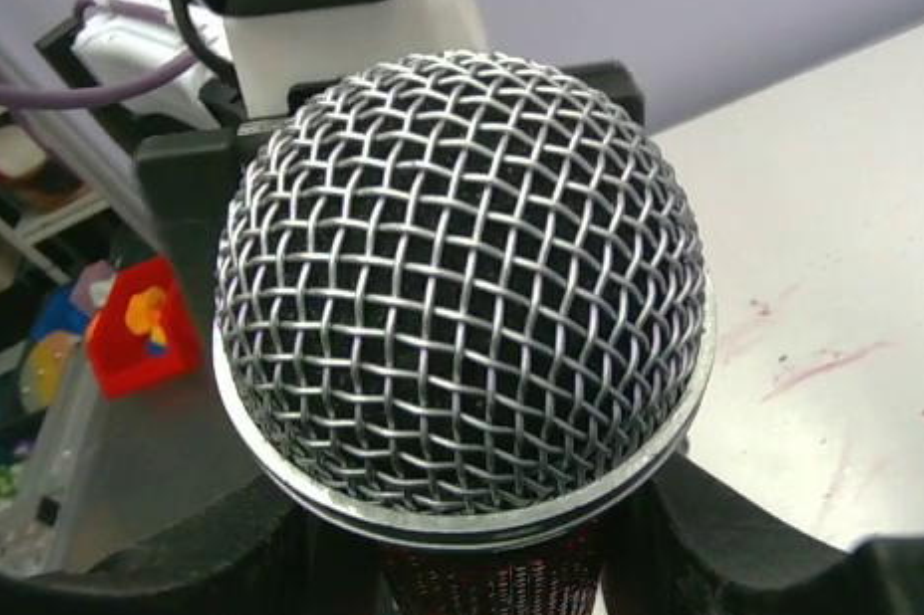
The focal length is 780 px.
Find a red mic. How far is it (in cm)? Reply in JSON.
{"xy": [464, 319], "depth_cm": 7.4}
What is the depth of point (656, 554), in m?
0.073
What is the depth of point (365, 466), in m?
0.078
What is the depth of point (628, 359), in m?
0.080
